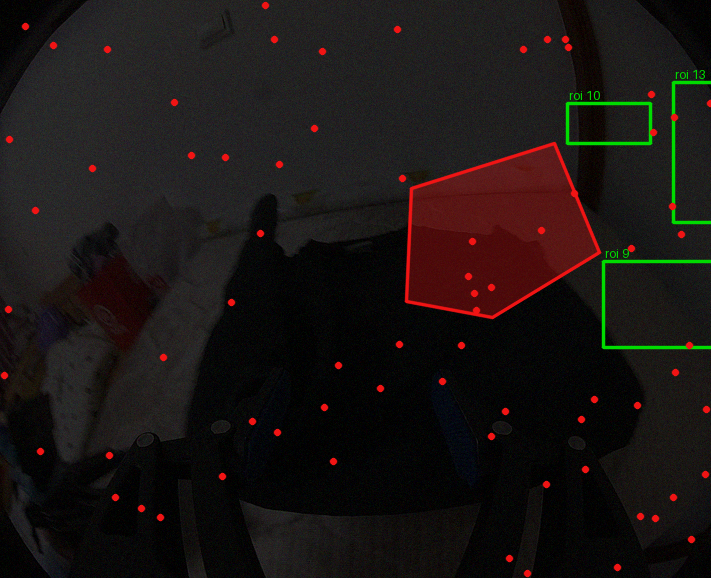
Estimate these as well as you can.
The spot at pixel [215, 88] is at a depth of 43 cm.
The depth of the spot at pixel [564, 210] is 40 cm.
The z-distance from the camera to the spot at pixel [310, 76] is 43 cm.
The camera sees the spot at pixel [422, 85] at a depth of 44 cm.
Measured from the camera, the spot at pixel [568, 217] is 38 cm away.
